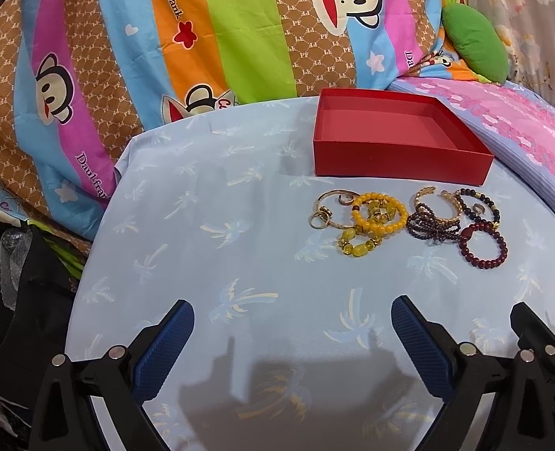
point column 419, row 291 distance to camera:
17.3 centimeters
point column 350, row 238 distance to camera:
22.3 centimeters
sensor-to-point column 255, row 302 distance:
19.4 centimeters
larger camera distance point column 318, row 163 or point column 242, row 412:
point column 318, row 163
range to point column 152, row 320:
19.2 centimeters
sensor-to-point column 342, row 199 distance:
26.4 centimeters
